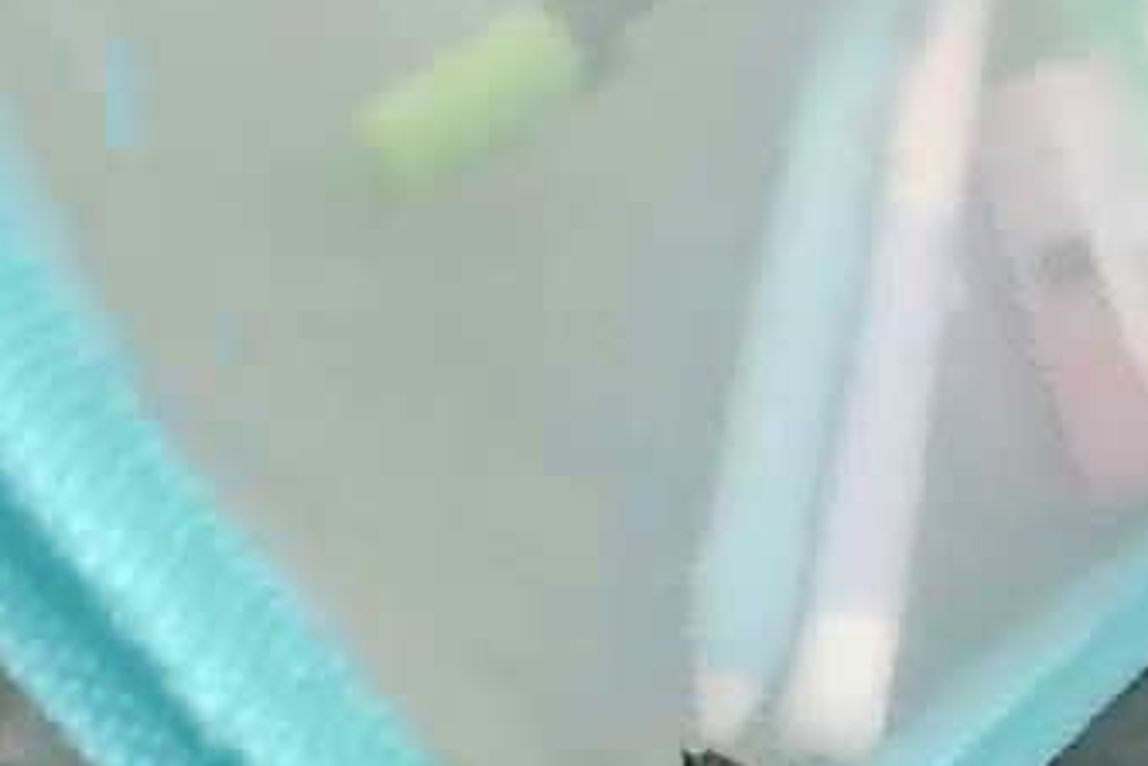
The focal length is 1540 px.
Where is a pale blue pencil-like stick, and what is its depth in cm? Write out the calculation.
Pixel: (784, 381)
Edge pixels: (750, 312), (847, 331)
Apparent size = √((847 - 750)² + (331 - 312)²) = 99 px
Actual size ≈ 1.4 cm
Depth = focal length · actual size / apparent size = 1540 · 1.4 / 99 = 21.8 cm
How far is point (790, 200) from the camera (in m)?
0.208
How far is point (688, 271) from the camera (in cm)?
20.3
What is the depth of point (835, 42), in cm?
21.4
